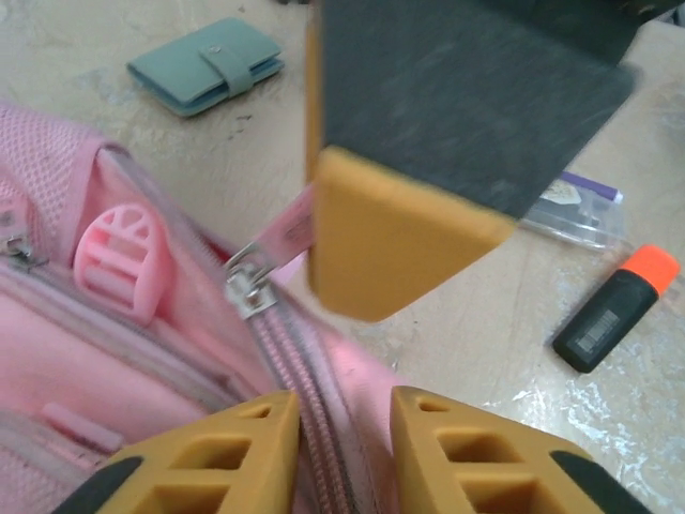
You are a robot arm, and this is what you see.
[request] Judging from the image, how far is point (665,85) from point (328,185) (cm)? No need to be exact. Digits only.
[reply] 49
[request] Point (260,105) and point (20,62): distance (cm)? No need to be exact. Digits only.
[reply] 20
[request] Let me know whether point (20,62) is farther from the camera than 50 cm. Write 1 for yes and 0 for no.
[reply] 0
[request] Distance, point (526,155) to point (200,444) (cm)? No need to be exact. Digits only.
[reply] 7
